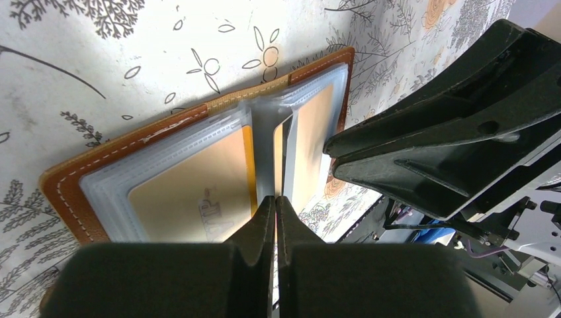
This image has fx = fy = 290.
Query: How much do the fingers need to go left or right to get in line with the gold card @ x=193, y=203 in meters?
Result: left 0.035 m
